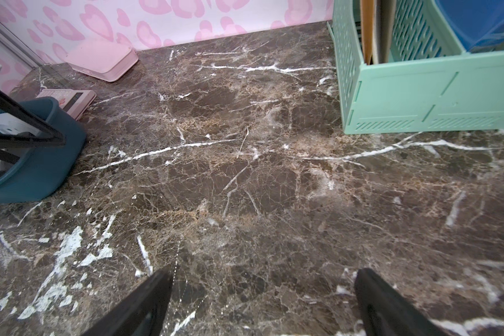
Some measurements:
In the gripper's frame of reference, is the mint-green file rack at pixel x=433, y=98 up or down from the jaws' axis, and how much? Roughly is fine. A correction of 63 millimetres up.
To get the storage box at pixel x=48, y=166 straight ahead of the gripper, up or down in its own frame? It's down in the gripper's frame.
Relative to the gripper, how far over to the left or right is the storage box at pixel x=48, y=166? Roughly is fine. Should be 317 millimetres to the left.
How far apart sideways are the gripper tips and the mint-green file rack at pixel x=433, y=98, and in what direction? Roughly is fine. 175 millimetres to the right, approximately.
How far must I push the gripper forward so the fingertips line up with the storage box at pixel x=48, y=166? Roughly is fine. I'd say 192 millimetres.
